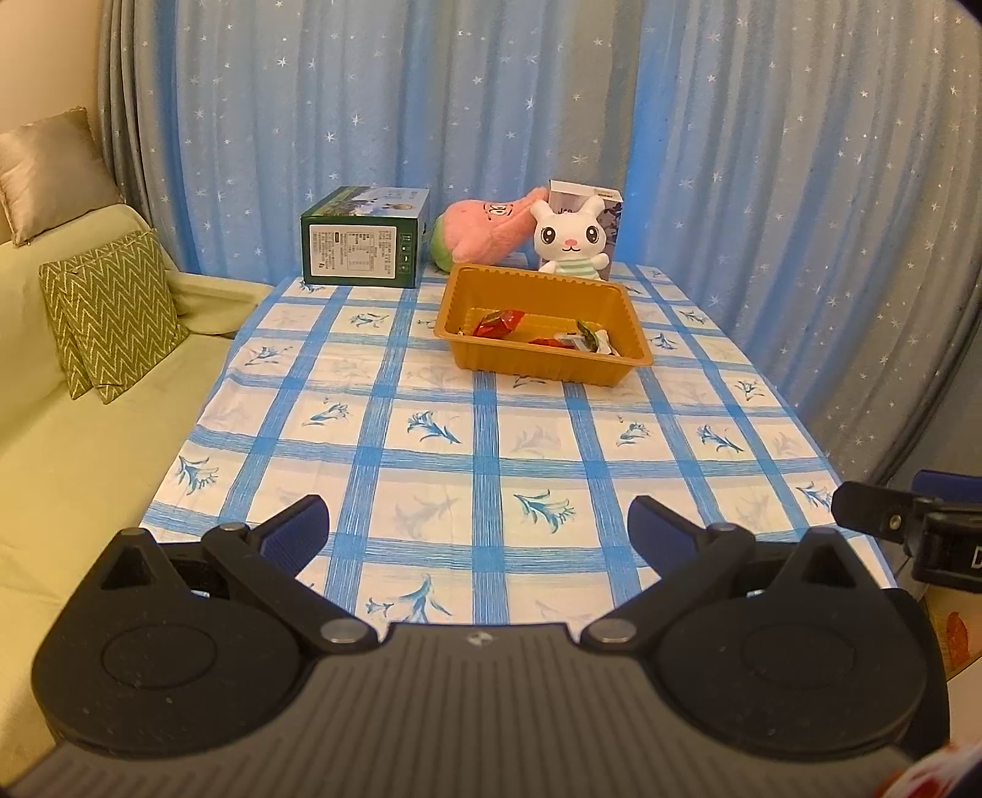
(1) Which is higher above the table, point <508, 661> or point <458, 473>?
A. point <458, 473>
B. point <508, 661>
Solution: B
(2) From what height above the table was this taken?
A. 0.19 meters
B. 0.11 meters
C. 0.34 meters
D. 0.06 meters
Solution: C
